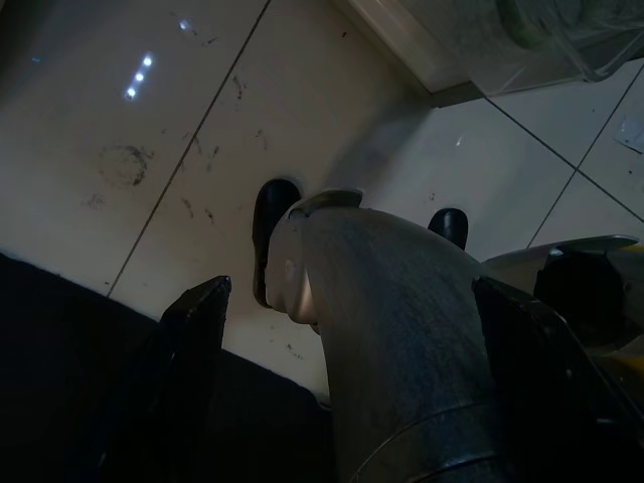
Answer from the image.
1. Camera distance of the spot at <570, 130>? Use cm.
66.4 cm
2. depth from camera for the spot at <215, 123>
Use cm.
57.1 cm
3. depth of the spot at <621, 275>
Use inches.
12.0 in
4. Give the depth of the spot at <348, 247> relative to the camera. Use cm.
18.9 cm
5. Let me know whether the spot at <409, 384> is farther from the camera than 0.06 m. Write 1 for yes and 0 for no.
1
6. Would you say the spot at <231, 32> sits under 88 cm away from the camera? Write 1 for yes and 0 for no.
1
